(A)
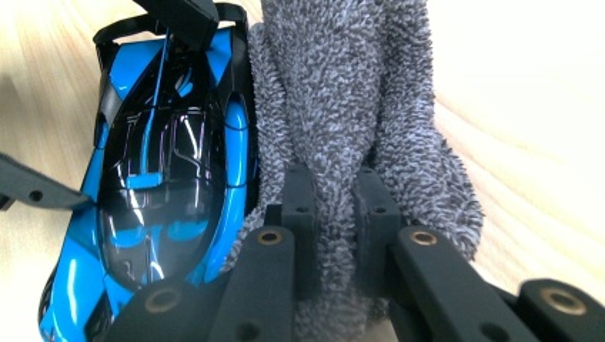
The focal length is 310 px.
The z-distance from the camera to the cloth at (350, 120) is 83 millimetres.
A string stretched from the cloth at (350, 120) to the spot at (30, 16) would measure 249 millimetres.
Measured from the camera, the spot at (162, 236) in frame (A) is 100 millimetres away.
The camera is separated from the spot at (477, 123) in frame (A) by 135 millimetres.
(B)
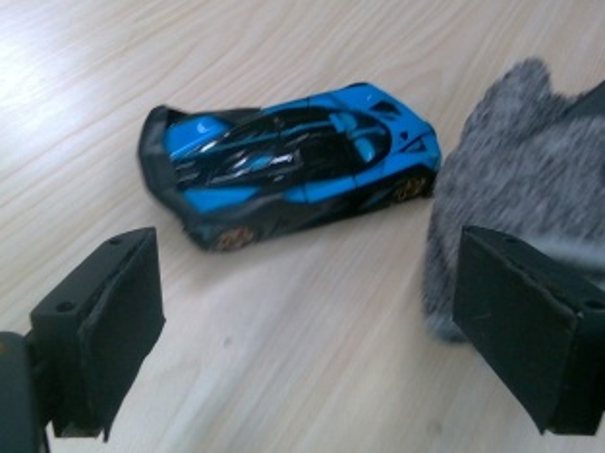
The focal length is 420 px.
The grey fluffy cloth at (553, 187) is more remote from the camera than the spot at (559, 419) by 81 millimetres.
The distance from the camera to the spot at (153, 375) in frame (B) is 155 millimetres.
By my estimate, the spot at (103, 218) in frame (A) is 103 millimetres from the camera.
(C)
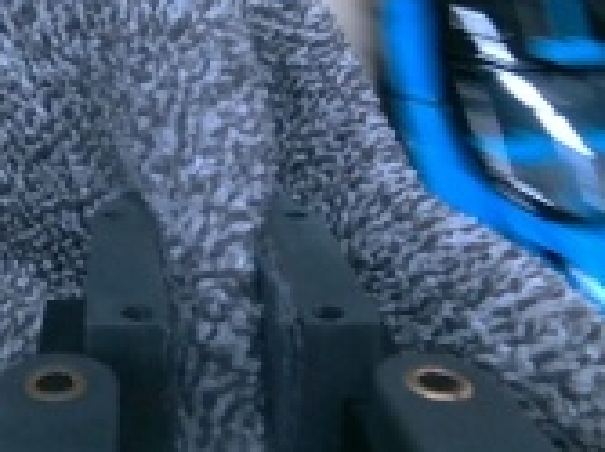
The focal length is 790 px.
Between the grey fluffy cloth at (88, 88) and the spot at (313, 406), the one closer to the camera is the spot at (313, 406).
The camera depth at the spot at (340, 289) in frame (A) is 75 millimetres.
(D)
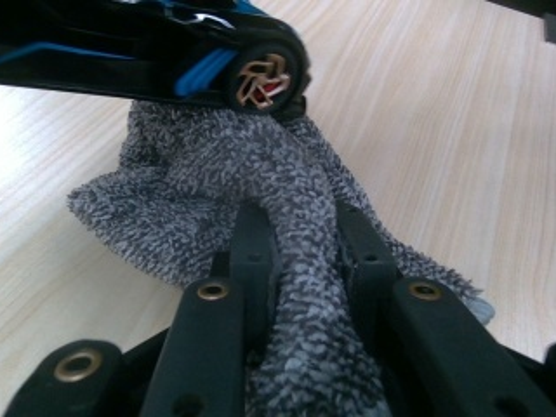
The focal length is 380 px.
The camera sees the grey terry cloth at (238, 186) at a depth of 97 millimetres.
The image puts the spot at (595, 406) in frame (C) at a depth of 90 millimetres.
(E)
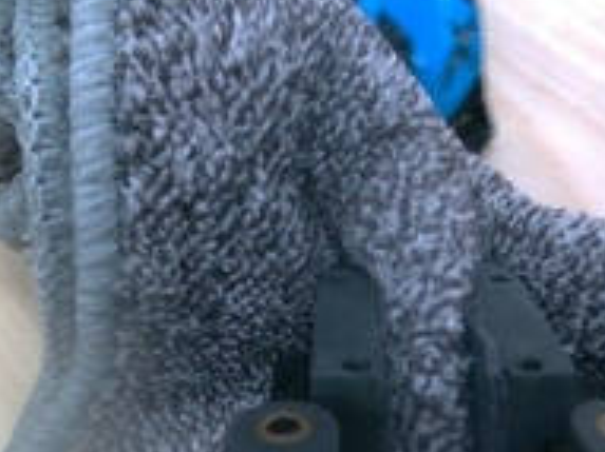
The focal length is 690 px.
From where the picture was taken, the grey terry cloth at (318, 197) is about 92 millimetres away.
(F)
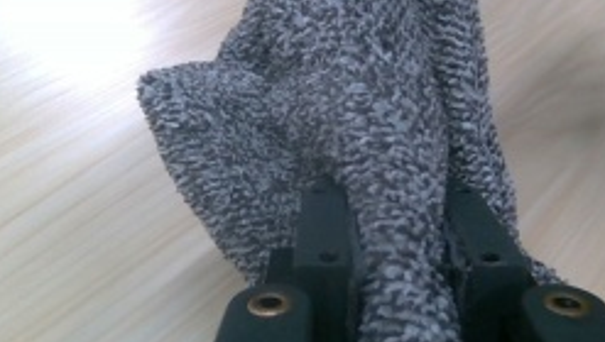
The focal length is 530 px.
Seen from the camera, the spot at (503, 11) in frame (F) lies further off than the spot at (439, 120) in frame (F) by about 194 millimetres.
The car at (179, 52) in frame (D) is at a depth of 88 millimetres.
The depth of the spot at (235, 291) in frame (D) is 68 millimetres.
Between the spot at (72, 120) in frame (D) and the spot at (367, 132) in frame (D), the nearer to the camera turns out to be the spot at (72, 120) in frame (D).
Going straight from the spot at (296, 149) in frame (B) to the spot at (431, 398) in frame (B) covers 117 millimetres.
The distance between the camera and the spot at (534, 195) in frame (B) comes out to 154 millimetres.
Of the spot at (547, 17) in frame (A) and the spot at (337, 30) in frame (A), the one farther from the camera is the spot at (547, 17) in frame (A).
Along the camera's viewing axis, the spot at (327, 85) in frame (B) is 262 millimetres out.
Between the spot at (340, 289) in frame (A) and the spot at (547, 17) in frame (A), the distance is 180 millimetres.
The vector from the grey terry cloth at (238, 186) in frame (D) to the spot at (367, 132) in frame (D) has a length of 144 millimetres.
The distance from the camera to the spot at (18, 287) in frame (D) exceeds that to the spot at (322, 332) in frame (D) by 72 millimetres.
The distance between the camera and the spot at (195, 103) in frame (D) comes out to 97 millimetres.
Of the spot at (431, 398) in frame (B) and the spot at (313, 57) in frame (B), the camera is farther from the spot at (313, 57) in frame (B).
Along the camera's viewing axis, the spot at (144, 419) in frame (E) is 89 millimetres out.
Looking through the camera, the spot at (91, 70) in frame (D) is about 81 millimetres away.
